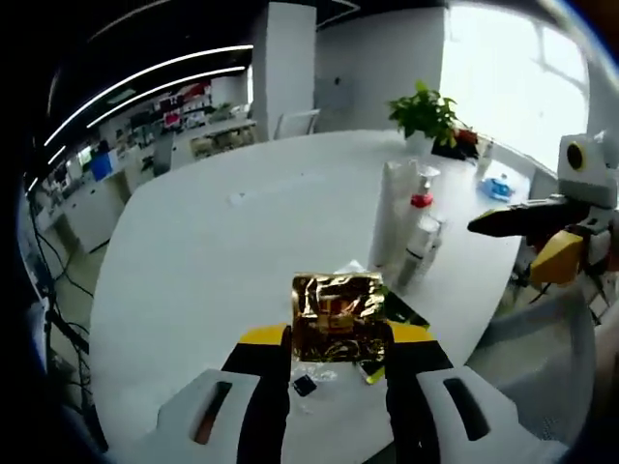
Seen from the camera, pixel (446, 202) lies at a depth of 52.0 centimeters.
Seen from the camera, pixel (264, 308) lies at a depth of 26.6 centimeters.
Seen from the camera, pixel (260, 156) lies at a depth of 79.9 centimeters.
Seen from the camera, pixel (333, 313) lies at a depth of 12.3 centimeters.
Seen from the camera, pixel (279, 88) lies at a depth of 199.1 centimeters.
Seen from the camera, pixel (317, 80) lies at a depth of 256.9 centimeters.
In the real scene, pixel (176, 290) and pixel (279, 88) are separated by 262.8 centimeters, point to point.
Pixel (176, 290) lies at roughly 27.0 centimeters from the camera.
